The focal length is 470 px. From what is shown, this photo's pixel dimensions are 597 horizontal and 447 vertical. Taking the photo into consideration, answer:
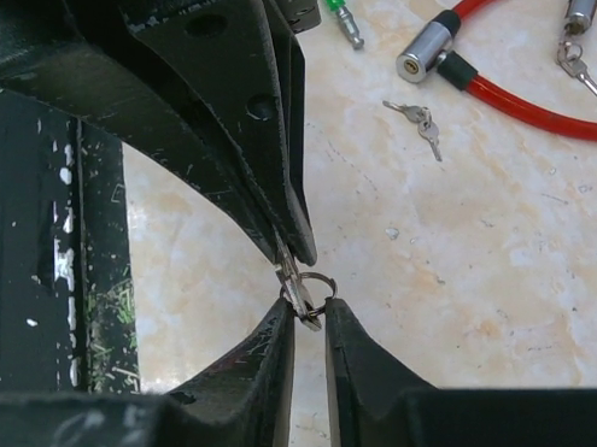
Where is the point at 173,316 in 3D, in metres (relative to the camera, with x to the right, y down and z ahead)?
(-0.074, 0.055, 0.280)

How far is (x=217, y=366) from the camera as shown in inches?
3.63

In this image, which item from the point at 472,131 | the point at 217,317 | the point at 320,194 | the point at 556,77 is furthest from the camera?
the point at 556,77

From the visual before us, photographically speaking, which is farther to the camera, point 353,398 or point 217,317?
point 217,317

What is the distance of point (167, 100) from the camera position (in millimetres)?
106

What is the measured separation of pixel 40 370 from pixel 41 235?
0.267 ft

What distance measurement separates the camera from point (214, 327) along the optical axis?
0.278 meters

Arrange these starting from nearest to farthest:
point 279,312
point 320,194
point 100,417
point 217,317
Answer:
1. point 100,417
2. point 279,312
3. point 217,317
4. point 320,194

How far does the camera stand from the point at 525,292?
0.292 m

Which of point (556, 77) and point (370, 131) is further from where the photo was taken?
point (556, 77)

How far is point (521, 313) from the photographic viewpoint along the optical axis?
0.287 meters

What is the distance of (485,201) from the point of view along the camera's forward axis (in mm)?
316

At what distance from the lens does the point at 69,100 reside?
0.317 feet

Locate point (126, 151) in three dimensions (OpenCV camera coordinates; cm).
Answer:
(-11.4, -4.8, 32.1)

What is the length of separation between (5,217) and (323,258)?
19.7 cm

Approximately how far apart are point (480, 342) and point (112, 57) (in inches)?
10.25

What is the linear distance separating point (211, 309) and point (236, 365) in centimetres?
19.6

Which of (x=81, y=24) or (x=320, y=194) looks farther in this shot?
(x=320, y=194)

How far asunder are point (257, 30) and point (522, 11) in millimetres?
379

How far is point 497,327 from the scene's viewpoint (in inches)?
11.13

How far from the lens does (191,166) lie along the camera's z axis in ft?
0.425

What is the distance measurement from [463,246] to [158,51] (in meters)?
0.257

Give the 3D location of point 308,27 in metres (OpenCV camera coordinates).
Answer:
(0.003, -0.067, 0.164)
